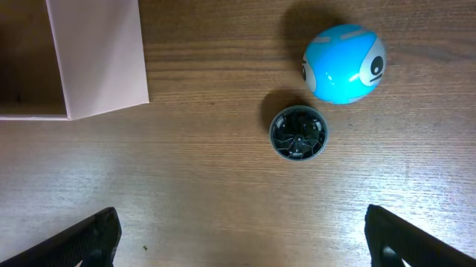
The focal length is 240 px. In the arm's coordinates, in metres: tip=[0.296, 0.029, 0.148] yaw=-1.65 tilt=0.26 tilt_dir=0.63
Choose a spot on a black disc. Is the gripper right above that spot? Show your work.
Black disc: at (298, 130)
Where the gripper would land: (263, 131)
Gap right in the picture ≈ 0.033 m
Gap up in the picture ≈ 0.010 m
Picture right, in the arm's axes = (cos(yaw), sin(yaw)) = (cos(-1.65), sin(-1.65)) = (-0.079, -0.997)
Picture up, in the arm's axes = (-sin(yaw), cos(yaw)) = (0.997, -0.079)
Move = gap right × picture right + gap up × picture up = 0.033 × (-0.079, -0.997) + 0.010 × (0.997, -0.079) = (0.007, -0.034) m
Target = tip + move = (0.296, 0.029) + (0.007, -0.034) = (0.303, -0.005) m
Distance to move = √(0.007² + (-0.034)²) = 0.035 m
Lined up (within 0.02 m)? 0.035 ≥ 0.02, so no
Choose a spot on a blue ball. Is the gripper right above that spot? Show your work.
Blue ball: at (344, 60)
Where the gripper would land: (263, 131)
Gap right in the picture ≈ 0.059 m
Gap up in the picture ≈ 0.068 m
Picture right, in the arm's axes = (cos(yaw), sin(yaw)) = (cos(-1.65), sin(-1.65)) = (-0.079, -0.997)
Picture up, in the arm's axes = (-sin(yaw), cos(yaw)) = (0.997, -0.079)
Move = gap right × picture right + gap up × picture up = 0.059 × (-0.079, -0.997) + 0.068 × (0.997, -0.079) = (0.063, -0.064) m
Target = tip + move = (0.296, 0.029) + (0.063, -0.064) = (0.359, -0.035) m
Distance to move = √(0.063² + (-0.064)²) = 0.090 m
Lined up (within 0.02 m)? 0.090 ≥ 0.02, so no
